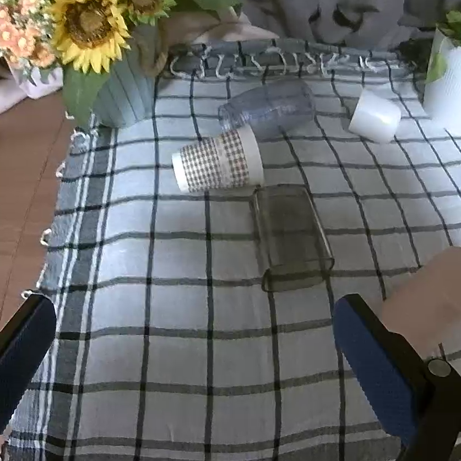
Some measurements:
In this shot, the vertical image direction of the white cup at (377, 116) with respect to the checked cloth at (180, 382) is up.
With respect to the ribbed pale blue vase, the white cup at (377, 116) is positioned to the right in the frame.
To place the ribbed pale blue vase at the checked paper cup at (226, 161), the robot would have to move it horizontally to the right in the image.
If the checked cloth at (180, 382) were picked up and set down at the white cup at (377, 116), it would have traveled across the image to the right.
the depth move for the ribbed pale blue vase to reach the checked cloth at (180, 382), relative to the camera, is closer
